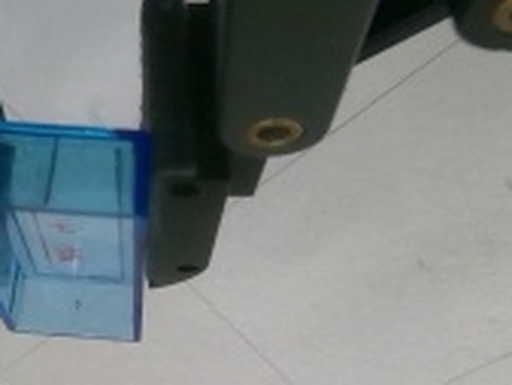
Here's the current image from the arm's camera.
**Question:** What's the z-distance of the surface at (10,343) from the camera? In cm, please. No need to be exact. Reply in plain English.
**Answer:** It's 23 cm away.

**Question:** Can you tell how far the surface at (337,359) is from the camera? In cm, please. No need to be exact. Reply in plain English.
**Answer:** I'd estimate 23 cm.

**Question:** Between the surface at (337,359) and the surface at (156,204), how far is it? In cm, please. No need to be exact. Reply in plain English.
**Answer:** Around 16 cm, point to point.

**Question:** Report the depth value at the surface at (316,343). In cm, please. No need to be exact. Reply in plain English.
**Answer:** 23 cm, roughly.

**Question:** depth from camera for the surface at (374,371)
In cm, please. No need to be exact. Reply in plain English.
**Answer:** Maybe 23 cm.

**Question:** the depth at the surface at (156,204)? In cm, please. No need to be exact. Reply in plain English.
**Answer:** 9 cm from the camera.

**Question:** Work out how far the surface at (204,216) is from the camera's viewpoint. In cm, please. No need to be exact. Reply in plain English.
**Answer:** Its depth is about 9 cm.

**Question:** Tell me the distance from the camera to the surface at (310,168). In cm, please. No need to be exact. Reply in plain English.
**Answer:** It's roughly 20 cm from the lens.

